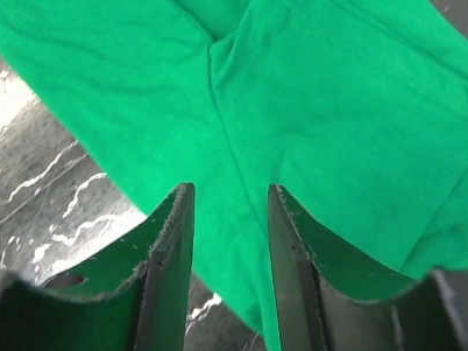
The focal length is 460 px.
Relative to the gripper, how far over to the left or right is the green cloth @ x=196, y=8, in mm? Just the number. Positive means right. -23
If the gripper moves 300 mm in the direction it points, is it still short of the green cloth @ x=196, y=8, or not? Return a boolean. false
